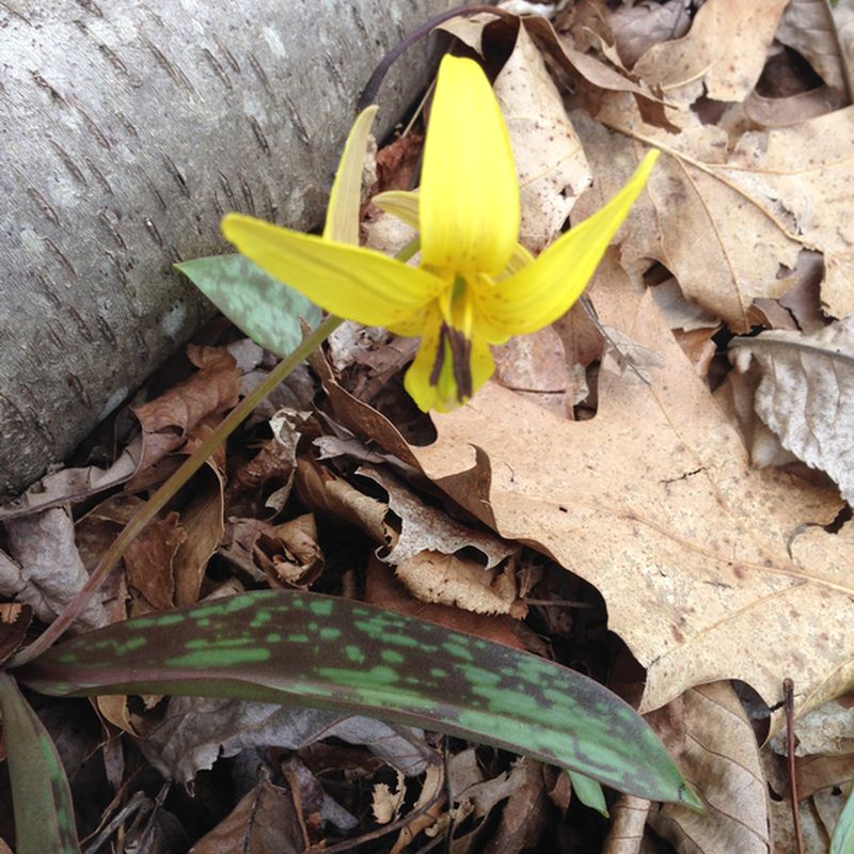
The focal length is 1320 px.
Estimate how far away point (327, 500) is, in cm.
24.9
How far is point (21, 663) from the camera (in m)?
0.220
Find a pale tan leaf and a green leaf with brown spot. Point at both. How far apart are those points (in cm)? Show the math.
Pale tan leaf: at (667, 524), depth ≈ 25.7 cm
Green leaf with brown spot: at (369, 681), depth ≈ 20.6 cm
Offset across the image ≈ 5.9 cm
Depth offset = 25.7 − 20.6 = 5.1 cm
Straight-line distance = √(offset across the image² + depth offset²) = √(5.9² + 5.1²) = 7.8 cm
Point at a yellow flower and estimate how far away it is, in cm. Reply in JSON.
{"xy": [453, 248], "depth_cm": 17.1}
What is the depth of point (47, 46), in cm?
21.7
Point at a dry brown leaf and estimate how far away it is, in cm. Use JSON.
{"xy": [268, 727], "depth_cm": 22.8}
